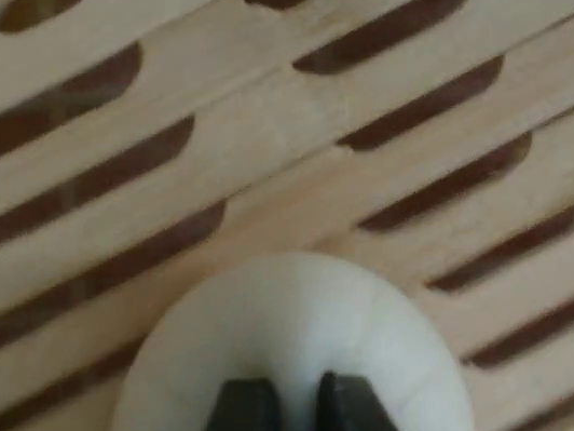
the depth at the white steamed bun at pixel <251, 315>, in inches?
Roughly 4.8 inches.
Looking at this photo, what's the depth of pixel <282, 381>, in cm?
Roughly 11.7 centimeters.
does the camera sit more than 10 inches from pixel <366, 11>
No.
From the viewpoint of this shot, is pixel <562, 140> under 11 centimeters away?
No.
